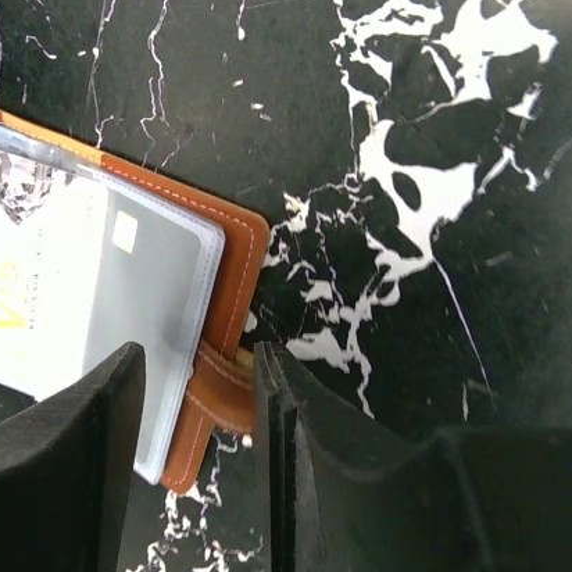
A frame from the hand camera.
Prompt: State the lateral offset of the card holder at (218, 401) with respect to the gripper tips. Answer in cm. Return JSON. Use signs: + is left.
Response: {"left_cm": -0.5}

